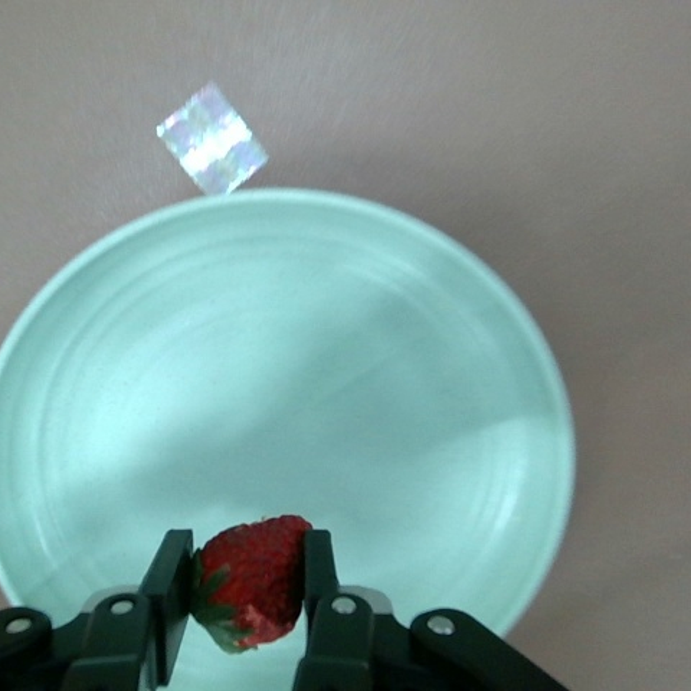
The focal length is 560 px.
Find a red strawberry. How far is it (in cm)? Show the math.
Position in the image: (255, 583)
Endpoints: (241, 651), (256, 523)
Span in pixels = sqrt((256 - 241)**2 + (651 - 523)**2) = 129 px
True span ~ 3.1 cm
Distance = focal length * true span / span in pixels = 560 * 3.1 / 129 = 13.5 cm
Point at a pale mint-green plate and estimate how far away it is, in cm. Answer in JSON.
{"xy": [277, 362], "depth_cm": 19.1}
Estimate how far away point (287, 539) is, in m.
0.149
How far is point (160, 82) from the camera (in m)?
0.174
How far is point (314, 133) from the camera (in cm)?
17.9
